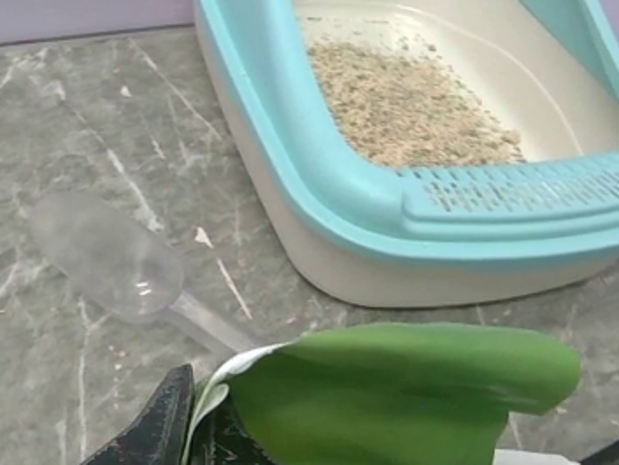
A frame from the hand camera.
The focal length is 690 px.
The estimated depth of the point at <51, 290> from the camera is 18 in.
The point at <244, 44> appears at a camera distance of 21 in.
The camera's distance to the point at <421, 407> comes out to 6 in.
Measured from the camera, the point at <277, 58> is 19 in away.
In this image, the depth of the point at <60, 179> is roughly 21 in.
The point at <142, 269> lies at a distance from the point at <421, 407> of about 15 in.
